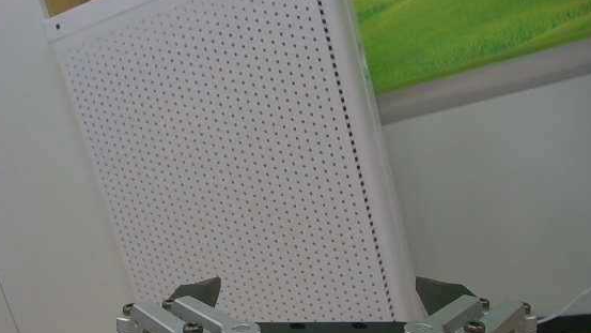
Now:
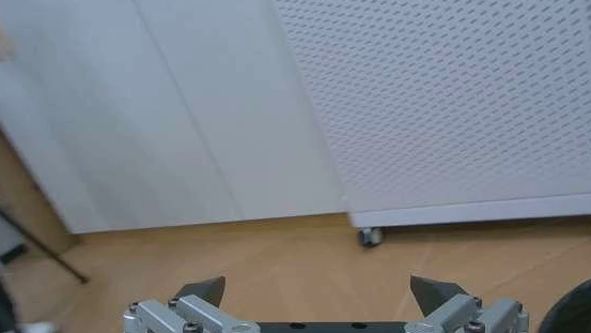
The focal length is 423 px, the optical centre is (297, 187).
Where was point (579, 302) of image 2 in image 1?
out of view
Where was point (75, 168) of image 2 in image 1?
out of view
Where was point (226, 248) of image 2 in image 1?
out of view
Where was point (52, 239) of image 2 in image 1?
out of view
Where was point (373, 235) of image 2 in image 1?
out of view
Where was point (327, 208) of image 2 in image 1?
out of view
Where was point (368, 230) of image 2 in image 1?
out of view
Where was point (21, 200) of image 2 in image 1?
out of view
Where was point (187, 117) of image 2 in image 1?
[11, 330]
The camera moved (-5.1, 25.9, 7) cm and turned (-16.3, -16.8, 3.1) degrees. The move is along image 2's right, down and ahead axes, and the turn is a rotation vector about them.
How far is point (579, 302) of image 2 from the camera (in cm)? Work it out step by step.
Same point in image 1: out of view, so can't triangulate
Depth ~ 34.9 cm
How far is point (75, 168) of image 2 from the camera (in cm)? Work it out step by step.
Same point in image 1: out of view, so can't triangulate
Depth ~ 173.2 cm
